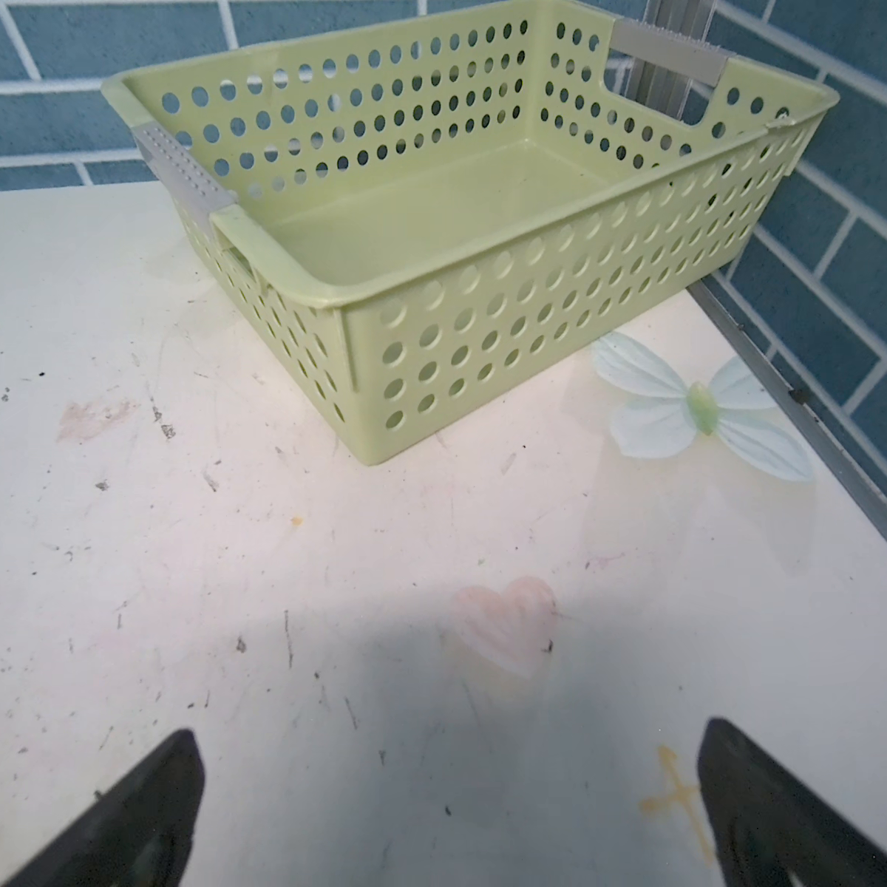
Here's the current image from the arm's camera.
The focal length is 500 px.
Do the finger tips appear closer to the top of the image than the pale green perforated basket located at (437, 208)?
No.
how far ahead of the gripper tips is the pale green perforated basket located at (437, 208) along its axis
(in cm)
About 30.5 centimetres along the axis.
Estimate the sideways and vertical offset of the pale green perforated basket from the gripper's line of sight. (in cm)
Shift 0.1 centimetres to the left and 7.8 centimetres up.
